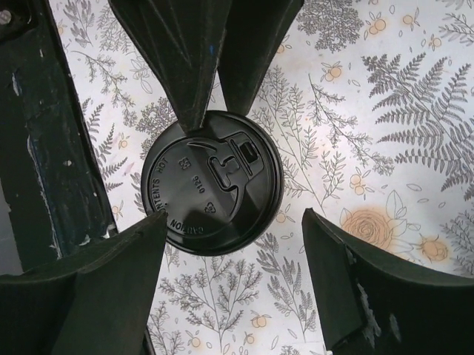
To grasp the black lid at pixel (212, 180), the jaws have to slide left.
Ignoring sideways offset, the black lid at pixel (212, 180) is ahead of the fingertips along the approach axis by 3 centimetres.
